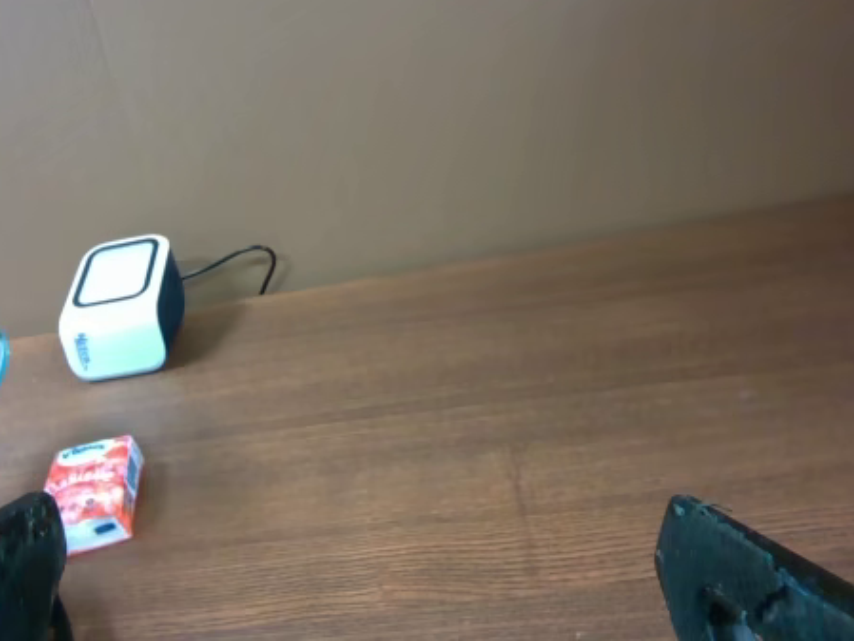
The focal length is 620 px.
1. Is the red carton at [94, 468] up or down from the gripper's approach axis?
Down.
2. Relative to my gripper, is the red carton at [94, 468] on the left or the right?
Left.
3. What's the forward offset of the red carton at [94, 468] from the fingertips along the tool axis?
0.226 meters.
